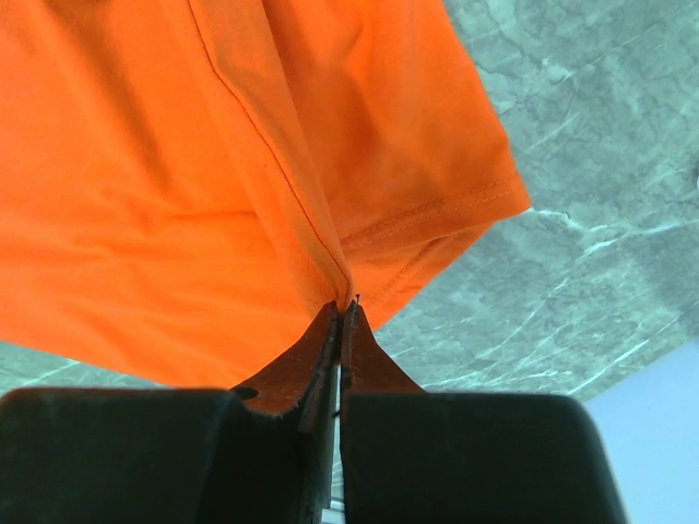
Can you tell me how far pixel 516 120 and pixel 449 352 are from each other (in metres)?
0.167

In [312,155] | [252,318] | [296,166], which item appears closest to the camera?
[296,166]

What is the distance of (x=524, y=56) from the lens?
180mm

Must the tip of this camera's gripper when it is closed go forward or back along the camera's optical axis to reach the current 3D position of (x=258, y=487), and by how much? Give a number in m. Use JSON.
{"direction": "back", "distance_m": 0.105}

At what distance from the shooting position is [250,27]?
140mm

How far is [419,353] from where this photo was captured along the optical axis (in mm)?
297

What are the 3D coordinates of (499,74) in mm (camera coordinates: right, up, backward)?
(61, 80, -183)

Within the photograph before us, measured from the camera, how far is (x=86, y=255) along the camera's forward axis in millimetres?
194

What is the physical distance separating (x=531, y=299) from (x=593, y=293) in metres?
0.048

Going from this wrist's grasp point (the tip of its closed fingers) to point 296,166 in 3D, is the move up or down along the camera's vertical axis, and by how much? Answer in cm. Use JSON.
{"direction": "up", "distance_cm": 5.0}

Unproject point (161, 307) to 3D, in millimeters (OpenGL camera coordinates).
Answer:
(-102, -25, -220)

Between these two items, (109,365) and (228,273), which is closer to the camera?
(228,273)

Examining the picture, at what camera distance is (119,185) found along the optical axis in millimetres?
177

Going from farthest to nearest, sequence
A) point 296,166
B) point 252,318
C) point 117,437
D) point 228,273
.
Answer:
point 252,318
point 228,273
point 296,166
point 117,437

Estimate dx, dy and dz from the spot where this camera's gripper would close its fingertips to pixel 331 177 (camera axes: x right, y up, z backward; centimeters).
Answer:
(-0.7, 5.6, -4.5)

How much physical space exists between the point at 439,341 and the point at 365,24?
20.3 centimetres

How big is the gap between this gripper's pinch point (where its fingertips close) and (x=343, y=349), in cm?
4.8

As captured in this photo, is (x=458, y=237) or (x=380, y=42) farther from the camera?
(x=458, y=237)

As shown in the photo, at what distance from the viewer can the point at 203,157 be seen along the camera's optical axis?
0.580 ft

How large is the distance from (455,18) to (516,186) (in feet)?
0.256

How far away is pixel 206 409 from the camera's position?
33mm

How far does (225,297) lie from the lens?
225 mm

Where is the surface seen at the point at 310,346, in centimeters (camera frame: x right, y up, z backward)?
(-1.1, -2.1, -10.2)

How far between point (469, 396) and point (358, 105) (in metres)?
0.163

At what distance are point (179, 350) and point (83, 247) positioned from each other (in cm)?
8.1

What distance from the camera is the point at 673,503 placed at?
34.8cm

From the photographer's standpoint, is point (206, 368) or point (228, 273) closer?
point (228, 273)
